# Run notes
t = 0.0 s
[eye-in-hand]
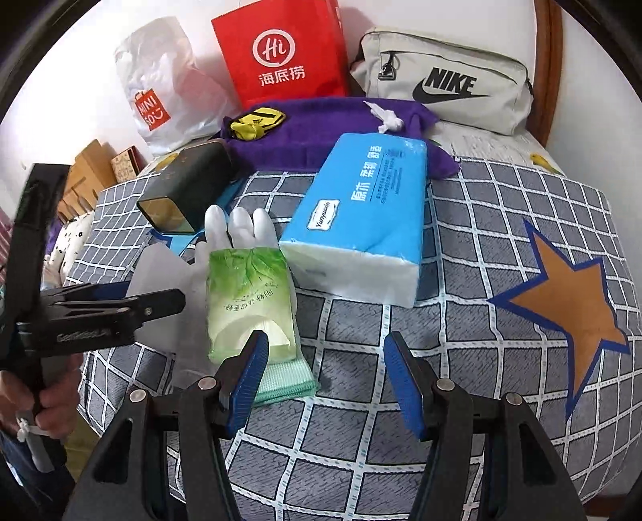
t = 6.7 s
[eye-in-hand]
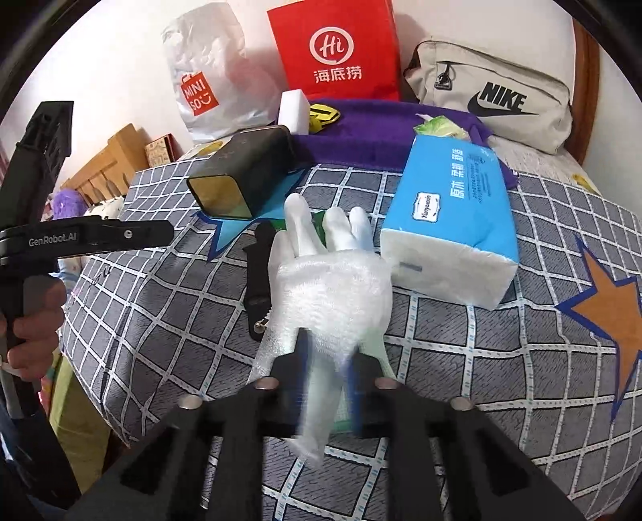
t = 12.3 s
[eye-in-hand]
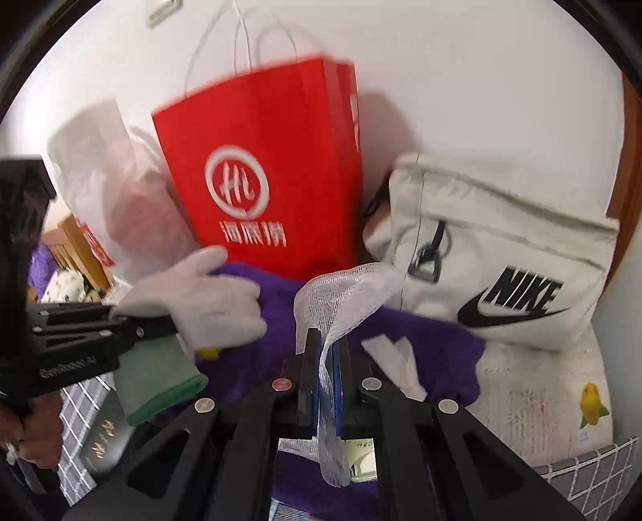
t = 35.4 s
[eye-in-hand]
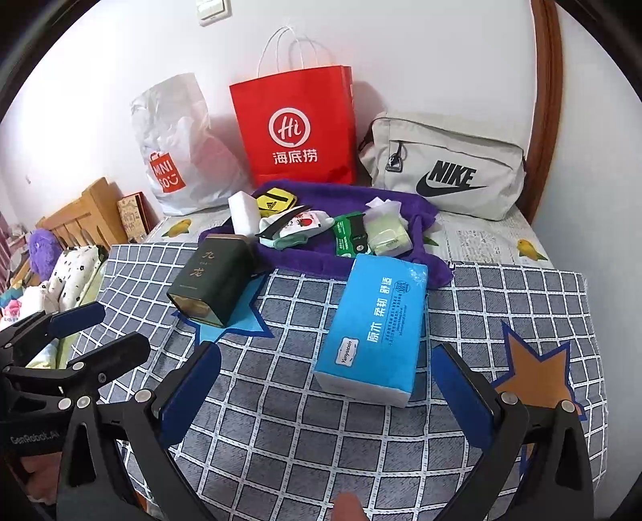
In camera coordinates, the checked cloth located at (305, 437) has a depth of 20.2 cm.
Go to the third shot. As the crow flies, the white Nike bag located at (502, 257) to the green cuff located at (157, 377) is 29.3 cm.
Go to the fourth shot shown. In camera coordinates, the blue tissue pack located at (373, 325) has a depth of 22.1 cm.
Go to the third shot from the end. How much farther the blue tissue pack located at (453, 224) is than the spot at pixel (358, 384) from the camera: 5.0 cm.
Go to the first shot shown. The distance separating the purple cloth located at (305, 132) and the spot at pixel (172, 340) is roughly 34.8 cm.
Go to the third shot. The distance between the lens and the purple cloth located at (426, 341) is 22.8 cm.
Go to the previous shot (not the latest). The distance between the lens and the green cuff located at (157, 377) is 11.9 cm.
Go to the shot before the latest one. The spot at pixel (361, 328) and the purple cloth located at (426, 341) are 7.0 cm apart.
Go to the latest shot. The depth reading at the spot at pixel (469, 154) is 37.1 cm.
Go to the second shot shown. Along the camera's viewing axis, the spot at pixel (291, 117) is 28.7 cm out.
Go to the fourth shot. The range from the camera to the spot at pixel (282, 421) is 21.4 cm.
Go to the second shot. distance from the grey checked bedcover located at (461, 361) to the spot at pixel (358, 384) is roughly 9.4 cm
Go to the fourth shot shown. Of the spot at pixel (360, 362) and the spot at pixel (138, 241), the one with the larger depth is the spot at pixel (138, 241).
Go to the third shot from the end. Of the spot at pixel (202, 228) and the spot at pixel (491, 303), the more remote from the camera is the spot at pixel (202, 228).
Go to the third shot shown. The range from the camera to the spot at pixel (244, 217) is 27.2 cm.
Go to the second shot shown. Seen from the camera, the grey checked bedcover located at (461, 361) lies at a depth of 13.2 cm.
